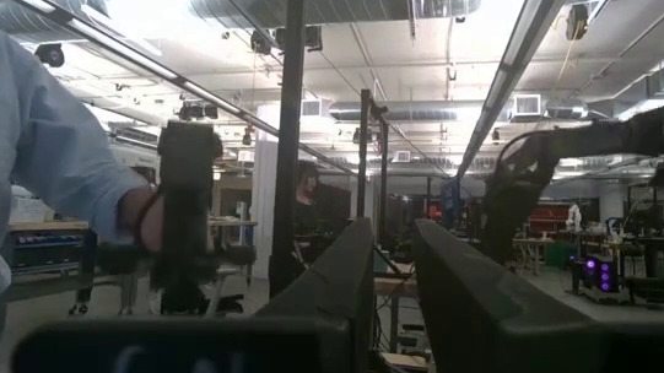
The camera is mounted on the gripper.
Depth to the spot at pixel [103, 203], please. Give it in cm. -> 52cm
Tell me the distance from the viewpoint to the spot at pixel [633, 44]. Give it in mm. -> 3157mm
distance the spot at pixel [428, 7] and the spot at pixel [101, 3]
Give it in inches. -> 92in
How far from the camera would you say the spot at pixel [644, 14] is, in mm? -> 2811mm
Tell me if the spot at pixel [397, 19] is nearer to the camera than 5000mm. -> Yes
